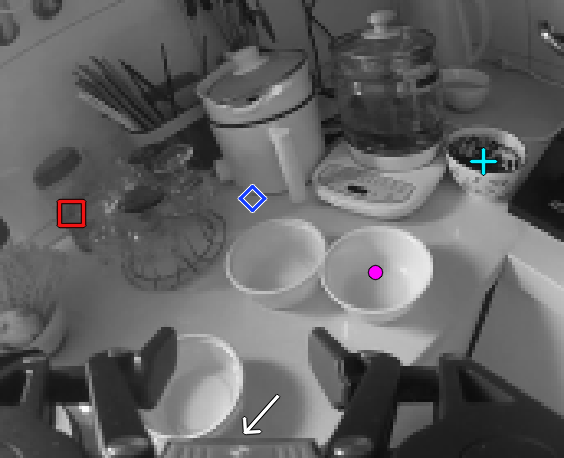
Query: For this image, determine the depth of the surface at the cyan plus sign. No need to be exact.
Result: Roughly 52 cm
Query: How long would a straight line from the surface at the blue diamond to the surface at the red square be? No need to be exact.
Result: Roughly 30 cm
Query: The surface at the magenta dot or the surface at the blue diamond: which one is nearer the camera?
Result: The surface at the magenta dot
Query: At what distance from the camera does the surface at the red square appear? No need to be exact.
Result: Roughly 56 cm
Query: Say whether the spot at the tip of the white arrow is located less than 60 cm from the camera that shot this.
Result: Yes
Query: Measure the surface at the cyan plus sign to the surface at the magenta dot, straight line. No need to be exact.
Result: Roughly 27 cm
